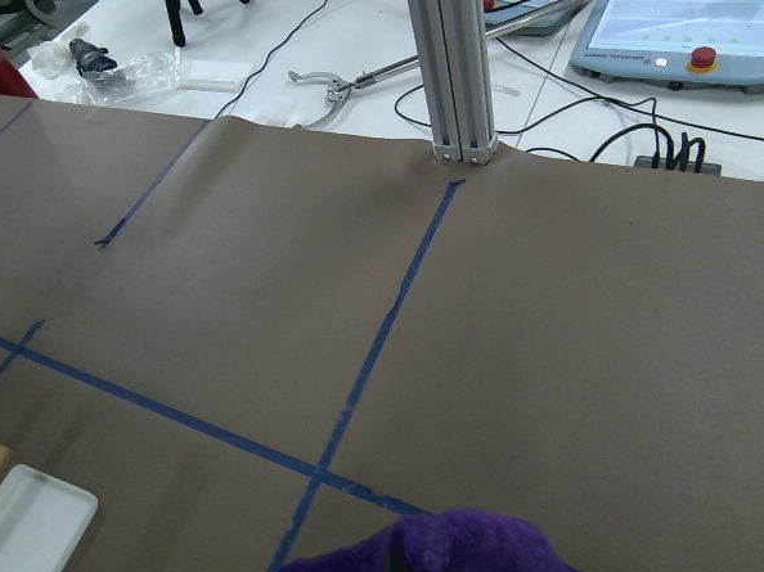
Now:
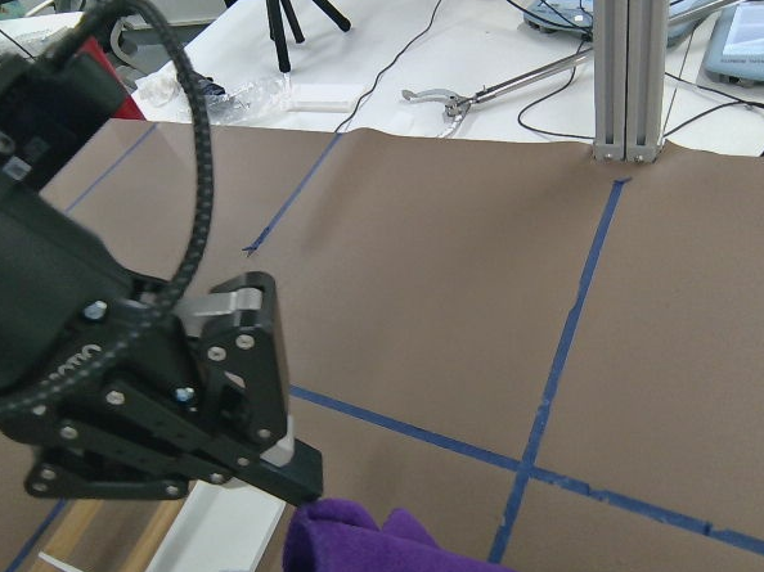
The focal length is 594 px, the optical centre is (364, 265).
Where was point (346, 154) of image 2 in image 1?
[210, 144]
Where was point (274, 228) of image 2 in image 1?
[129, 221]
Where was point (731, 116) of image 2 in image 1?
[587, 111]
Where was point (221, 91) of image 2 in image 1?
[112, 65]
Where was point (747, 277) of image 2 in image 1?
[549, 284]
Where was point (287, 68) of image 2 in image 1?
[182, 42]
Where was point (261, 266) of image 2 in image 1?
[111, 261]
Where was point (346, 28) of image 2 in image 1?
[246, 0]
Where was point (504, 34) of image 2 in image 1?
[396, 14]
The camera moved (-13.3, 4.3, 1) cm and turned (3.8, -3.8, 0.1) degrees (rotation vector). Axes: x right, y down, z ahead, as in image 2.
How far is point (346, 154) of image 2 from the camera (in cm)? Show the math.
In image 1: (210, 144)
Lens distortion: small
With the camera's turn undone = (210, 144) rotated by (-3.8, 3.8, -0.1) degrees = (253, 186)
Disparity in x = 253 − 346 = -93 px
Pixels from centre = 253 − 364 = -111 px
Depth = (focal length × move right − pixels from centre × move ahead) ÷ disparity = (594 × (-13.3) − (-111) × 1) ÷ (-93) = (-7900.2 − (-111)) ÷ (-93) = -7789.2 ÷ (-93) = 83.8 cm
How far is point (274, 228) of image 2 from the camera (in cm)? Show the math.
In image 1: (129, 221)
Lens distortion: small
With the camera's turn undone = (129, 221) rotated by (-3.8, 3.8, -0.1) degrees = (174, 261)
Disparity in x = 174 − 274 = -100 px
Pixels from centre = 174 − 364 = -190 px
Depth = (focal length × move right − pixels from centre × move ahead) ÷ disparity = (594 × (-13.3) − (-190) × 1) ÷ (-100) = (-7900.2 − (-190)) ÷ (-100) = -7710.2 ÷ (-100) = 77.1 cm
